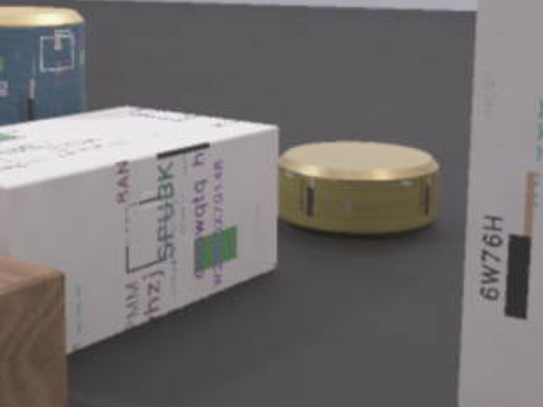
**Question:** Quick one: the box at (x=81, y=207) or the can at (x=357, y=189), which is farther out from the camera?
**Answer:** The can

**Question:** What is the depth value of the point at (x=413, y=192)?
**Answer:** 52.4 cm

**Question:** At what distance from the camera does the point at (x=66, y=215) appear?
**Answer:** 36.3 cm

